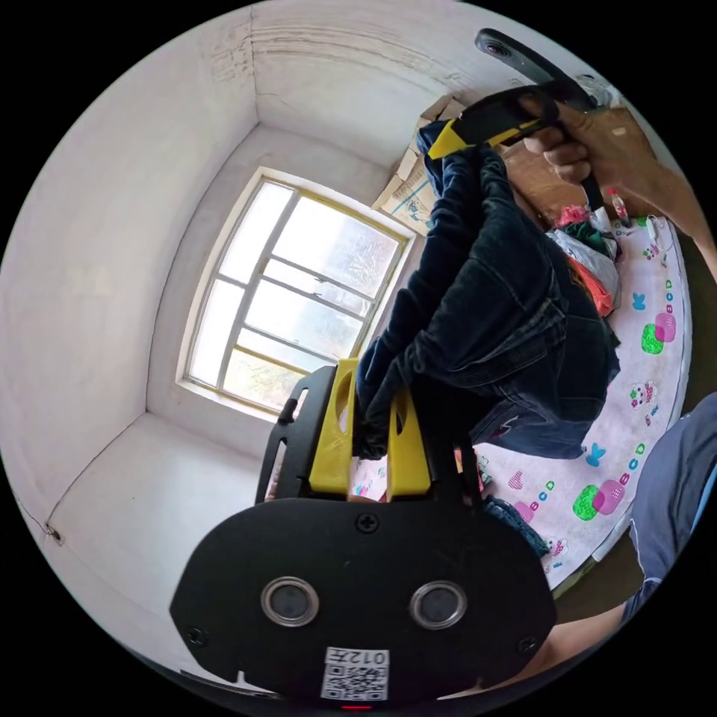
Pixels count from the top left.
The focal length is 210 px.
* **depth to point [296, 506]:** 5.0 centimetres
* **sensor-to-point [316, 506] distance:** 5.0 centimetres
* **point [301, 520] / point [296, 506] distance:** 0.4 centimetres
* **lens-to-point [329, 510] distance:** 5.0 centimetres
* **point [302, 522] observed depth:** 4.6 centimetres
